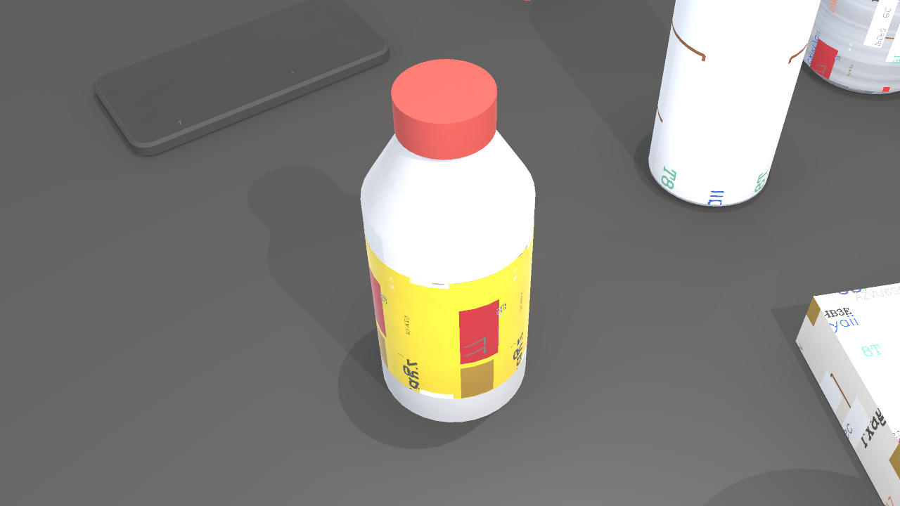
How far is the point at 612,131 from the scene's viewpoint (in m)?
0.449

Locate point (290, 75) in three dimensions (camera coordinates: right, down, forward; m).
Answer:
(-0.081, -0.090, 0.473)

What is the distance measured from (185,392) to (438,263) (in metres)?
0.131

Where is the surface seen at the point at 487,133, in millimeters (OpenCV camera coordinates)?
(11, -34, 264)

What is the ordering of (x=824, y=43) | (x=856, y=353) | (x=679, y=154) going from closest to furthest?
(x=856, y=353), (x=679, y=154), (x=824, y=43)

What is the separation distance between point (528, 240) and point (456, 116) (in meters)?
0.055

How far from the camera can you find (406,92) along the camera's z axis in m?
0.264

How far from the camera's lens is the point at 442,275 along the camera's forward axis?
281mm

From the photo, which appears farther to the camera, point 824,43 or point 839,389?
point 824,43

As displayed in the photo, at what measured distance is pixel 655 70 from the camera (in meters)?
0.482

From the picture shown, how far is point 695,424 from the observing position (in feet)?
1.102

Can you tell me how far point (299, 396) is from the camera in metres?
0.349

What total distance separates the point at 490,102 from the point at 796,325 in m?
0.178

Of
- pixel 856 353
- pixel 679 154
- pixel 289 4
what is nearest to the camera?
pixel 856 353

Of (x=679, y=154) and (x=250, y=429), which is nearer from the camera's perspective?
(x=250, y=429)

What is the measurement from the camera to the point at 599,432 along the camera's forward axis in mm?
335

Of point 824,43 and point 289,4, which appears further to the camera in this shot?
point 289,4

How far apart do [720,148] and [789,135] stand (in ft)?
0.264

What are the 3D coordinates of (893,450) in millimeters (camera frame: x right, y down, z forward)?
(143, 64, 301)

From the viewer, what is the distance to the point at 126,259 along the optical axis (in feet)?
1.309

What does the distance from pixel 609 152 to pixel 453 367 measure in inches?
6.63

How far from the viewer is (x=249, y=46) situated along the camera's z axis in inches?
19.34

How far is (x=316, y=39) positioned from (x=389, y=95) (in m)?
0.057
